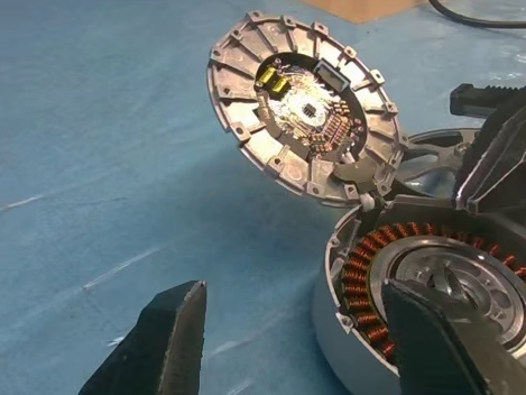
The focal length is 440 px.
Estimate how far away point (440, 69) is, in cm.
36.4
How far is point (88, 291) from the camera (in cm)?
17.0
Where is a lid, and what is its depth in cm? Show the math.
Pixel: (310, 116)
Edges: (225, 35), (390, 186)
Size in the image = sqrt((390 - 225)^2 + (186 - 35)^2) = 224 px
Actual size ≈ 8.9 cm
Depth = focal length * actual size / size in the image = 440 * 8.9 / 224 = 17.5 cm
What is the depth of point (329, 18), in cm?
41.3
